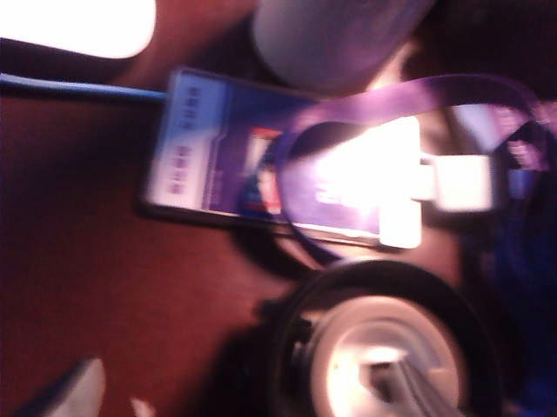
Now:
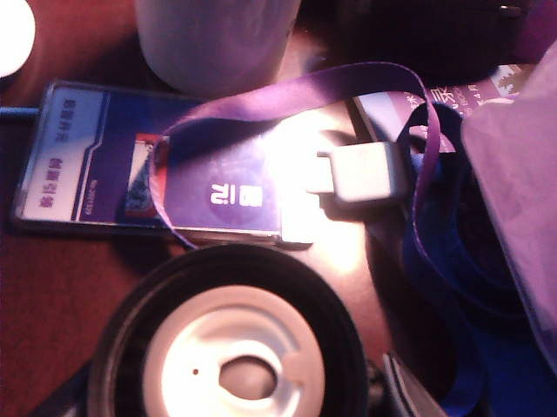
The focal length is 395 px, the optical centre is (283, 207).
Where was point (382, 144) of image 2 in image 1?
[482, 158]
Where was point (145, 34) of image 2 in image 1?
[266, 26]
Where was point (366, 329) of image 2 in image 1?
hidden
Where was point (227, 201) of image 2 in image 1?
[335, 202]
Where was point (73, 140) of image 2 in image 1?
[199, 129]
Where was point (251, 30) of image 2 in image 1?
[380, 37]
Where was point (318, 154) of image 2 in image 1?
[421, 161]
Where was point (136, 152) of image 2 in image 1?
[252, 146]
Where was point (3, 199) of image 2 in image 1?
[132, 181]
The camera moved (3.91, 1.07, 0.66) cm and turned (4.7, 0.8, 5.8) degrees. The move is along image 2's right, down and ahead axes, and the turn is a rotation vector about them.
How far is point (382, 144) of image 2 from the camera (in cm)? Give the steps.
Same point in image 1: (482, 158)
Lens distortion: small
Without the rotation = (482, 158) rotated by (-4.7, -0.8, -5.8) degrees = (469, 172)
Parallax in x = 469 − 382 = 87 px
Pixels from centre = 469 − 283 = 186 px
Depth = (focal length × move right − pixels from centre × move ahead) / parallax = (395 × 3.91 − 186 × 0.66) / 87 = (1544.45 − 122.76) / 87 = 1421.69 / 87 = 16.3 cm
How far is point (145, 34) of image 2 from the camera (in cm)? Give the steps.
Same point in image 1: (266, 26)
Lens distortion: small
Without the rotation = (266, 26) rotated by (-4.7, -0.8, -5.8) degrees = (245, 66)
Parallax in x = 245 − 145 = 100 px
Pixels from centre = 245 − 283 = -38 px
Depth = (focal length × move right − pixels from centre × move ahead) / parallax = (395 × 3.91 − (-38) × 0.66) / 100 = (1544.45 − (-25.08)) / 100 = 1569.53 / 100 = 15.7 cm
